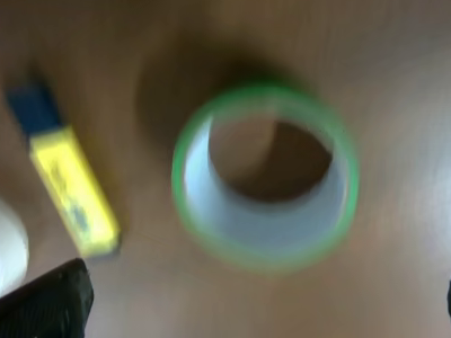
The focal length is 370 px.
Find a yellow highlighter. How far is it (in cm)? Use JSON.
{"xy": [54, 150], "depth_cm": 21.4}
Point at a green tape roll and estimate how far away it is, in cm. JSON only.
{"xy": [267, 241], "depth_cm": 19.6}
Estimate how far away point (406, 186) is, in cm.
22.5
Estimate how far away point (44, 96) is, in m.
0.211
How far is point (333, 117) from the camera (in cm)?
21.3
